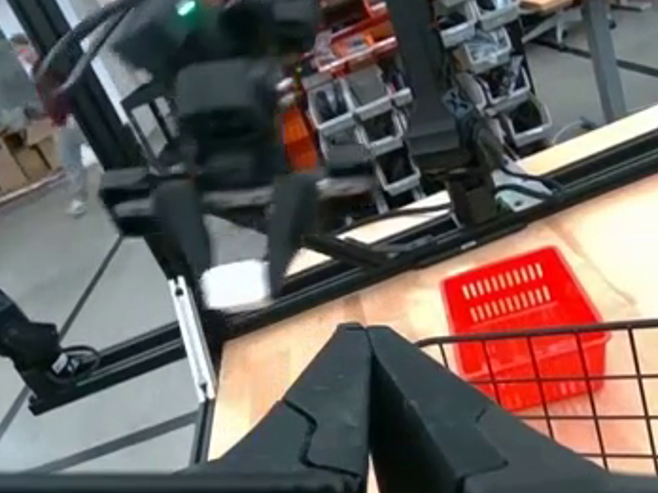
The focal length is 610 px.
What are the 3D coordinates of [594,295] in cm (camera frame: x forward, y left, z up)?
(58.6, -24.9, -4.6)

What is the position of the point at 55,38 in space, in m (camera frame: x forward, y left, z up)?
(0.610, 0.280, 0.213)

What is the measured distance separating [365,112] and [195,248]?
2007mm

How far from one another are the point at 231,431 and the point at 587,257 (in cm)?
40.6

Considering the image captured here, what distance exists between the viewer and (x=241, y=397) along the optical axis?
655 millimetres

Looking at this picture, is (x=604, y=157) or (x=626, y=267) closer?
(x=626, y=267)

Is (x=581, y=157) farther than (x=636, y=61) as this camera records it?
No

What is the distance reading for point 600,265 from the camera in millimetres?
624

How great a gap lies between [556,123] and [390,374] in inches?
125.77

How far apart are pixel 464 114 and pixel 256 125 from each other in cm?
37.2

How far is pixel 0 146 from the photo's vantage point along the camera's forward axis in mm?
5001

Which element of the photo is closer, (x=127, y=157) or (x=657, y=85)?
(x=127, y=157)

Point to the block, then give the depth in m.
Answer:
(235, 286), 0.356 m

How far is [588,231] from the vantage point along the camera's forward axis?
68.5 cm

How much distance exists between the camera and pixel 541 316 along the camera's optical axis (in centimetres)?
57.7

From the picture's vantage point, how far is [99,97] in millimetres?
645

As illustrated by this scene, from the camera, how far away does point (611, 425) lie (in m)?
0.45

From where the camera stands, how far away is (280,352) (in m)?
0.70
